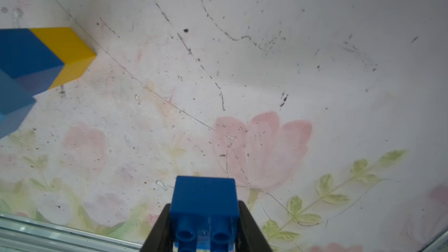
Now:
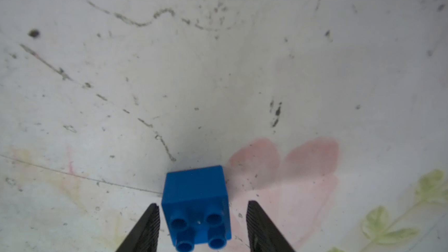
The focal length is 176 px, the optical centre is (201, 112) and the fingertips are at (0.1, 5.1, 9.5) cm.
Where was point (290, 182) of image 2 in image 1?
[281, 141]
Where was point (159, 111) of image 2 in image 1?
[226, 81]
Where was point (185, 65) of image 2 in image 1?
[247, 63]
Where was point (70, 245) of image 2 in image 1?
[147, 145]
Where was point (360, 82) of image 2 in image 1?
[329, 95]
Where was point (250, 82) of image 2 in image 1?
[275, 80]
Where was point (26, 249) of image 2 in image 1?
[122, 140]
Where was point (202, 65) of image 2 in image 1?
[255, 65]
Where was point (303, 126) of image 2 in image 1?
[296, 110]
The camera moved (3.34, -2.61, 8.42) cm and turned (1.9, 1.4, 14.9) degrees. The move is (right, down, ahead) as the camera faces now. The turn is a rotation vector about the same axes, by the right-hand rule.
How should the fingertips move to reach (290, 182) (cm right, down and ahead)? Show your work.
Same point in image 1: (281, 141)
Lens distortion: small
With the camera's turn undone = (281, 141) rotated by (-1.9, -1.4, -14.9) degrees = (282, 126)
Shift in y = 126 - 182 = -56 px
Pixels from centre = 126 - 112 = 14 px
Depth = (focal length × move down - pixels from centre × move ahead) / shift = (176 × (-2.61) - 14 × 8.42) / (-56) = (-459.36 - 117.88) / (-56) = -577.24 / (-56) = 10.3 cm
Right of the camera ≈ 5.2 cm
Down from the camera ≈ 3.8 cm
Offset = (right, down, depth) - fingertips = (5.2, 3.8, 10.3) - (0.1, 5.1, 9.5) = (5.1, -1.3, 0.8) cm
Between the fingers? no
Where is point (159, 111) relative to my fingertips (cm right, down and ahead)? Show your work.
Same point in image 1: (226, 81)
Lens distortion: small
With the camera's turn undone = (226, 81) rotated by (-1.9, -1.4, -14.9) degrees = (214, 82)
Shift in x = 214 - 159 = 55 px
Pixels from centre = 214 - 201 = 13 px
Depth = (focal length × move right - pixels from centre × move ahead) / shift = (176 × 3.34 - 13 × 8.42) / 55 = (587.84 - 109.46) / 55 = 478.38 / 55 = 8.7 cm
Right of the camera = (x - centre x) × depth / focal length = (159 - 201) × 8.7 / 176 = -2.1 cm
Down from the camera = (y - centre y) × depth / focal length = (111 - 112) × 8.7 / 176 = 0.0 cm
Offset = (right, down, depth) - fingertips = (-2.1, 0.0, 8.7) - (0.1, 5.1, 9.5) = (-2.2, -5.1, -0.8) cm
Between the fingers? no
